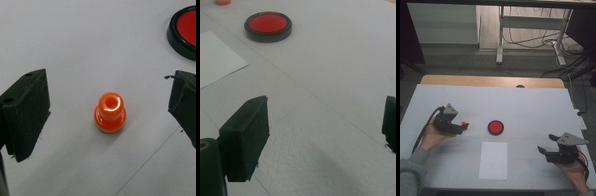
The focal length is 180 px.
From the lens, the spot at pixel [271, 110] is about 17.6 centimetres away.
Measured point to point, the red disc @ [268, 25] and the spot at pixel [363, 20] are 16.1 centimetres apart.
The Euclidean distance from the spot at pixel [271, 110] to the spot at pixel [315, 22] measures 18.6 centimetres.
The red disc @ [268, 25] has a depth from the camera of 25.8 centimetres.
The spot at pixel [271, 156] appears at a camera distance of 14.6 centimetres.
